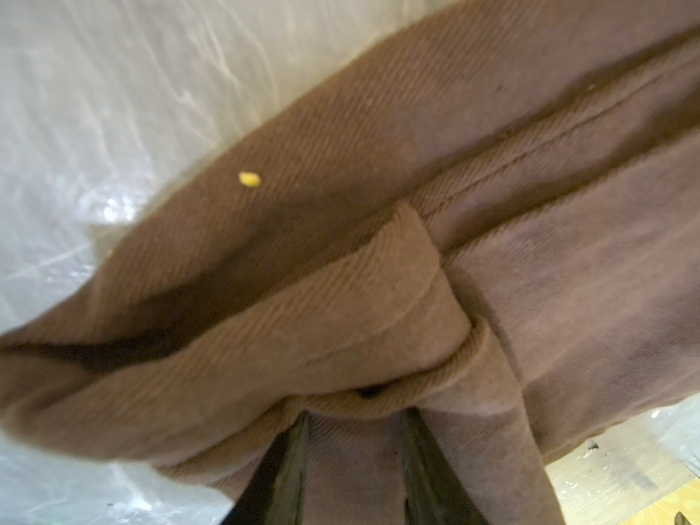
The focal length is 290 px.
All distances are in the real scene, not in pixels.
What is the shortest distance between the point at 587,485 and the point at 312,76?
0.47m

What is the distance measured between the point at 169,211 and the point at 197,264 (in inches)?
0.51

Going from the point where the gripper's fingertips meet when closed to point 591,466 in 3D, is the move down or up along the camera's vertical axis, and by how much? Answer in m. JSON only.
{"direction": "down", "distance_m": 0.144}

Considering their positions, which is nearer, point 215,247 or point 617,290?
point 215,247

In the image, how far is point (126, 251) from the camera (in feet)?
0.23

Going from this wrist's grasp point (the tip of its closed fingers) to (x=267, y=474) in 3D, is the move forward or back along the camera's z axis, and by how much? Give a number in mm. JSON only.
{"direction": "back", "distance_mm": 29}

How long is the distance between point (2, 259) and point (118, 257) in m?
0.03

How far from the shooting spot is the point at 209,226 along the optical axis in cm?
7.0

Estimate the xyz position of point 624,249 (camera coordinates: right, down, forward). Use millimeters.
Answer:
(83, -4, 89)

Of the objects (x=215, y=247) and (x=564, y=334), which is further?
(x=564, y=334)

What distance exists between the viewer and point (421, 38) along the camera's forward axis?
0.204 feet

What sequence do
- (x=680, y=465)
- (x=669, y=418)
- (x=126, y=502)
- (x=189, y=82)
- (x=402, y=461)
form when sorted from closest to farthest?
(x=189, y=82)
(x=402, y=461)
(x=126, y=502)
(x=669, y=418)
(x=680, y=465)

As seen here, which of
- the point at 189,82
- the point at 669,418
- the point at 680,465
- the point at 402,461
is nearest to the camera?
the point at 189,82

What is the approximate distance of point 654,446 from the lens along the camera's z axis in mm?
323

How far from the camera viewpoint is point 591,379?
0.426 ft

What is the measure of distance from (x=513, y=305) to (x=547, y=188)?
0.04m

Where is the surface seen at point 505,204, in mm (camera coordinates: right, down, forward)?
(42, -15, 78)

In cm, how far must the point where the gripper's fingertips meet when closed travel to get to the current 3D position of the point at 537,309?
7.0

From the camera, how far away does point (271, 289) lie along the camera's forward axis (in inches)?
3.15

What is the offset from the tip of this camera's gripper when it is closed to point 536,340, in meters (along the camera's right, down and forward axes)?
(0.066, -0.022, 0.008)

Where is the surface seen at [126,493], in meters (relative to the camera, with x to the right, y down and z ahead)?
(-0.092, 0.088, 0.122)

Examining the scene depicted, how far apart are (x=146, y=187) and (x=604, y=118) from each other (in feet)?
0.36

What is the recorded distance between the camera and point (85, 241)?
0.07 meters

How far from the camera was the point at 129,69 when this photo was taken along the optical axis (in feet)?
0.18

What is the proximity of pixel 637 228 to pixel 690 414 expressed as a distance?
14.09 inches

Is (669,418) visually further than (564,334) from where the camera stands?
Yes

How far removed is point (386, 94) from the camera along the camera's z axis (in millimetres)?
66
